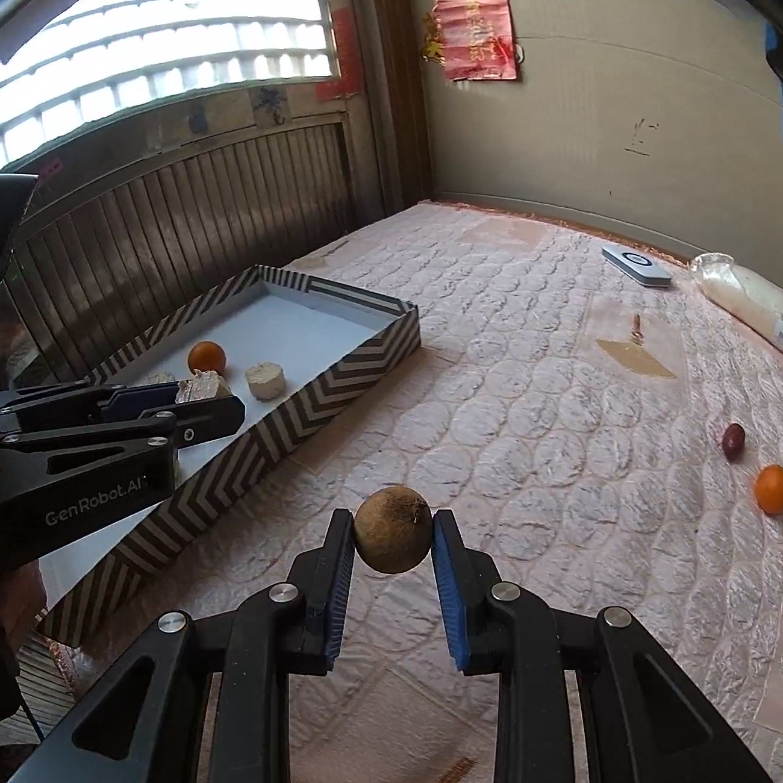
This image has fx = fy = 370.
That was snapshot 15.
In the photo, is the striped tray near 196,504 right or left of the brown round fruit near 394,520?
Left.

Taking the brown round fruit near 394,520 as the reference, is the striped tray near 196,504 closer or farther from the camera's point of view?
Farther.

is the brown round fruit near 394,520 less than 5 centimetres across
Yes.

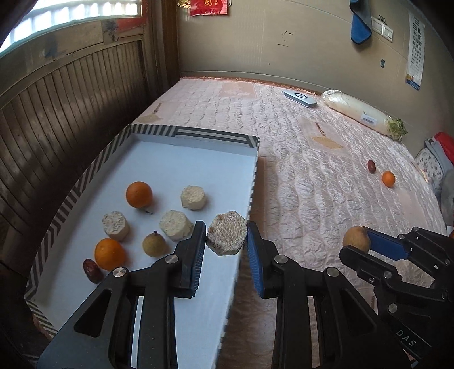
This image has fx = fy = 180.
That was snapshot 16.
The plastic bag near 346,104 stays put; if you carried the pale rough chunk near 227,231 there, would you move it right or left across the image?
Right.

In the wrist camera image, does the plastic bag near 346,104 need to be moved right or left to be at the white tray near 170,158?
Left.

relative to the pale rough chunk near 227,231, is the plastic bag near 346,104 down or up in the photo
Up.

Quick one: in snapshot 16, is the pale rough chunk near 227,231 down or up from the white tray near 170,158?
Down.

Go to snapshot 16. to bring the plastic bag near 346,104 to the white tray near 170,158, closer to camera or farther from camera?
Closer.

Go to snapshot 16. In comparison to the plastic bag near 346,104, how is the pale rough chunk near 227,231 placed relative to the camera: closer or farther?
Closer.

